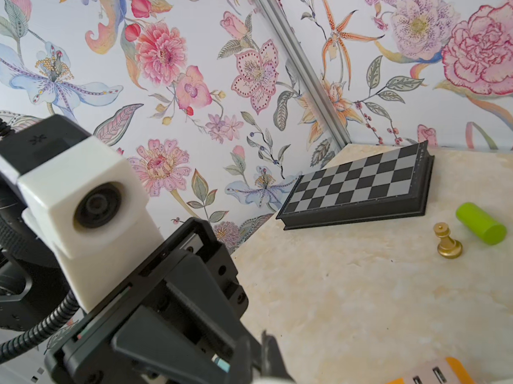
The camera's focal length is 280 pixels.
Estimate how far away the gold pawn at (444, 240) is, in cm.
38.3
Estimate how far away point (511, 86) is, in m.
0.426
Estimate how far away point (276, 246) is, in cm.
67.5
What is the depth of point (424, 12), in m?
0.457
